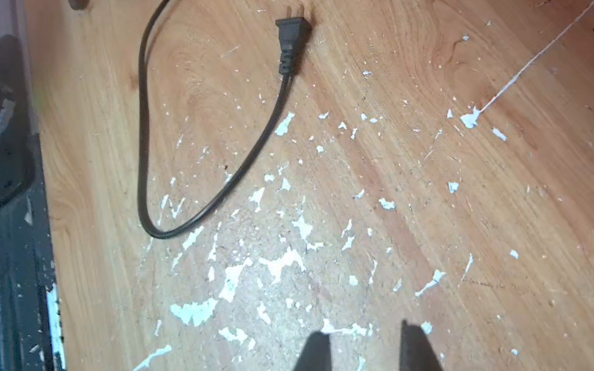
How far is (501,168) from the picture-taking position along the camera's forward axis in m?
0.242

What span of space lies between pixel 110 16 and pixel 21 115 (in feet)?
0.433

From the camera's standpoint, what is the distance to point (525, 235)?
23.0 centimetres

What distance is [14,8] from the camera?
21.68 inches

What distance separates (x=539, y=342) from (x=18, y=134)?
496 millimetres

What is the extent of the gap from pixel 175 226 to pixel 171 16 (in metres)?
0.197

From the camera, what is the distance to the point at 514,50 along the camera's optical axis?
0.250 metres

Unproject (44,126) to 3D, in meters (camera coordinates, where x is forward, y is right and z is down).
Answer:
(0.462, -0.248, -0.060)

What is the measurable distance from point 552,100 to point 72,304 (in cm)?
38.9

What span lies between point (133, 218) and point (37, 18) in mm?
305

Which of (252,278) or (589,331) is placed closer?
(589,331)

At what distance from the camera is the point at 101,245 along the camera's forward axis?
15.18 inches

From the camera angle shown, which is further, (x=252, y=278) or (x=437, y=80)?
(x=252, y=278)

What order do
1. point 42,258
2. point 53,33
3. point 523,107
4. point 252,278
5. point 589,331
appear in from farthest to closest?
point 53,33, point 42,258, point 252,278, point 523,107, point 589,331

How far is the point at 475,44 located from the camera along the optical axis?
0.264m

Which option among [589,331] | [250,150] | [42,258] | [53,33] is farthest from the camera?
[53,33]

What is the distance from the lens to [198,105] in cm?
37.3

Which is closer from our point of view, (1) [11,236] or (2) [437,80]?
(2) [437,80]

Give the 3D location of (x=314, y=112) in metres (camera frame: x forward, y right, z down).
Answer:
(0.315, 0.015, -0.054)

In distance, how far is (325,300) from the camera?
11.09 inches

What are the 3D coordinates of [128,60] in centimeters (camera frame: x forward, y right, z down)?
(42.9, -16.3, -11.8)

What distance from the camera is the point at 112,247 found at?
1.247ft

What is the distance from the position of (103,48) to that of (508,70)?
39.8 centimetres
